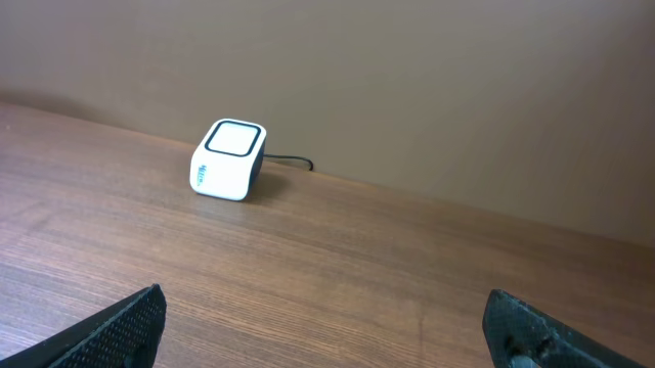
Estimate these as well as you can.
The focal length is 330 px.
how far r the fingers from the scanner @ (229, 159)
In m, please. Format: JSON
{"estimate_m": 0.42}
